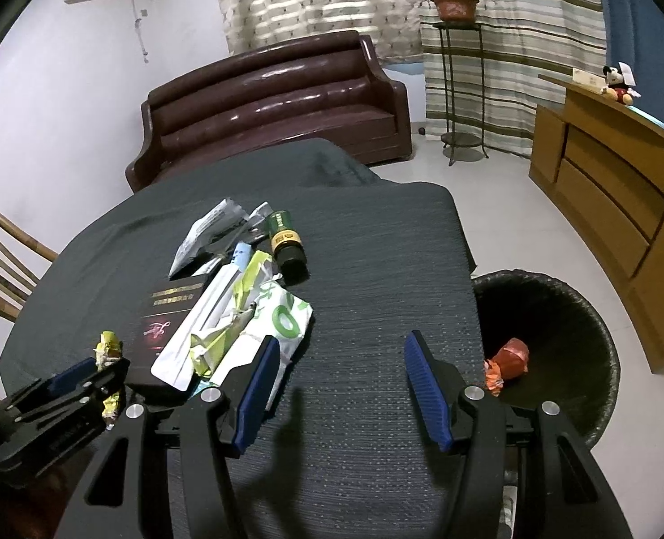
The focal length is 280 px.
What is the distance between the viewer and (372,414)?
0.386 feet

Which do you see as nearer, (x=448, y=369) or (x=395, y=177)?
(x=448, y=369)

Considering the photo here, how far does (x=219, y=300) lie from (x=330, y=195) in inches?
6.72

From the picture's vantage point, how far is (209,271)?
0.21 m

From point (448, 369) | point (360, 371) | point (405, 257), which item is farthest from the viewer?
point (405, 257)

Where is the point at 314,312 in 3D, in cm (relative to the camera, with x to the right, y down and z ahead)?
(-1.1, 2.7, 17.2)

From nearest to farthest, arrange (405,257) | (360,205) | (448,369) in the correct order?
1. (448,369)
2. (405,257)
3. (360,205)

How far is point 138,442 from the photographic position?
4.5cm

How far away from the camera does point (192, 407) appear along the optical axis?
6.3cm

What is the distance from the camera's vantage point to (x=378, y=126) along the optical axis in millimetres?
1490

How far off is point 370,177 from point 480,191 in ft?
3.87

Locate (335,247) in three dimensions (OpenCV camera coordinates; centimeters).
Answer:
(0.3, -1.7, 21.2)

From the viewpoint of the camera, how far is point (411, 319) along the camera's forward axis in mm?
151

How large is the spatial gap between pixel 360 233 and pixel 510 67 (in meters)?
1.93

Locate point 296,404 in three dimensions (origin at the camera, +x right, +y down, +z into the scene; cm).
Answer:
(-1.9, 7.0, 12.9)

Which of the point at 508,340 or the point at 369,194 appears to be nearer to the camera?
the point at 369,194

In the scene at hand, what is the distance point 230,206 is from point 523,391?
1.314 feet

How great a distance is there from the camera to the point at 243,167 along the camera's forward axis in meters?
0.45

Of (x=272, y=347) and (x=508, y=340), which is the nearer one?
(x=272, y=347)

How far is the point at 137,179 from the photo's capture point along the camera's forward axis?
1.38 metres

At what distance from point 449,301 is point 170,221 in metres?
0.34

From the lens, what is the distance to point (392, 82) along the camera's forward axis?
1.37 metres

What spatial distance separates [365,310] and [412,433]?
78 millimetres
